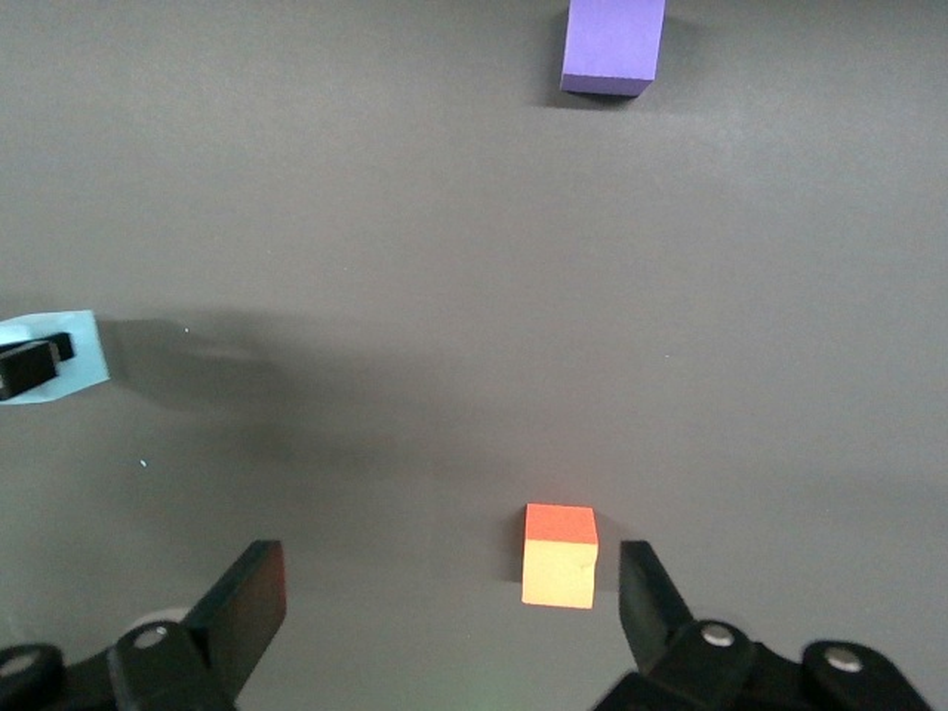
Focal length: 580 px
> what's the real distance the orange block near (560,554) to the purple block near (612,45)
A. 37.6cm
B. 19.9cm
A
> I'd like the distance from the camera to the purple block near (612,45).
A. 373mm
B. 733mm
A
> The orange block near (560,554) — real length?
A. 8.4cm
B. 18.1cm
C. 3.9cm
A
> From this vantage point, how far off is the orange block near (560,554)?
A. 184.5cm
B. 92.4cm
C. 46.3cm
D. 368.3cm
C
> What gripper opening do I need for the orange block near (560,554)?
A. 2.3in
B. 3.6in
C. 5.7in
A
